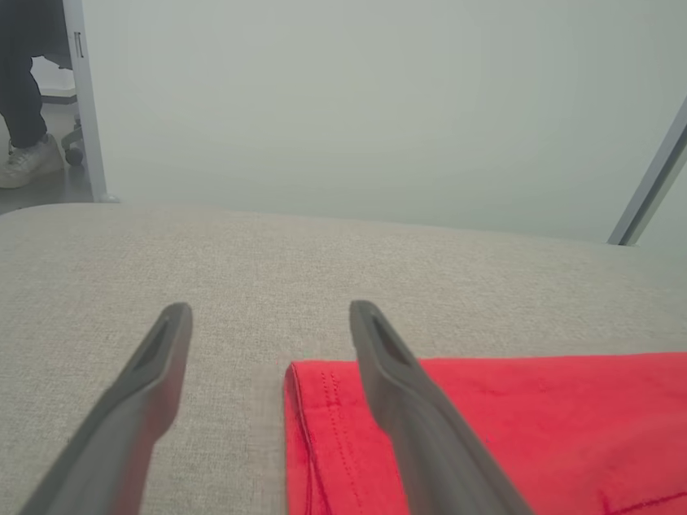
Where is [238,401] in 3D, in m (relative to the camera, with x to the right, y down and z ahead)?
(-0.054, 0.076, 0.203)

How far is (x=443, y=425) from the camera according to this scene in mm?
72

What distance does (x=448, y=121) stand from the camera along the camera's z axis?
0.666m

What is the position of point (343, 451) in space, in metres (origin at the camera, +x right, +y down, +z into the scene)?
(-0.001, 0.089, 0.185)

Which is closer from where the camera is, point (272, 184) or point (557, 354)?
point (557, 354)

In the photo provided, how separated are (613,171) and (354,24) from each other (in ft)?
1.653

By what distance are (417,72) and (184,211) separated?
0.419m

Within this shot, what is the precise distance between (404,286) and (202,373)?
0.168 meters

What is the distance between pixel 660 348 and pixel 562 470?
0.162 m

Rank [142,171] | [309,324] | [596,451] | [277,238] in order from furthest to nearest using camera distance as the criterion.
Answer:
1. [142,171]
2. [277,238]
3. [309,324]
4. [596,451]

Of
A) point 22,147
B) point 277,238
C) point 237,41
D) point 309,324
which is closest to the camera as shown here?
point 309,324

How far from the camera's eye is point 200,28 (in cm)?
54.0

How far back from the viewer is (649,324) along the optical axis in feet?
1.081

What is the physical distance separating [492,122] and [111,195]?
0.656m

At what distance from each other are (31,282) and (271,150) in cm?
45.4

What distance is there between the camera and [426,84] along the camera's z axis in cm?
63.2

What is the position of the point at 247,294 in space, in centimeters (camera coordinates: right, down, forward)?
(-6.9, 2.7, 28.2)

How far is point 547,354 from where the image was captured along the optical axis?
0.276 m

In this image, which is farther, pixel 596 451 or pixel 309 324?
pixel 309 324

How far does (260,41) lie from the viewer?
1.843 ft

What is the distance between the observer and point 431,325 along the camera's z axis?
0.282 metres

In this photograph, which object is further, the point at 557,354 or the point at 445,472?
the point at 557,354

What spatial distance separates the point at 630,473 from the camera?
0.202 m
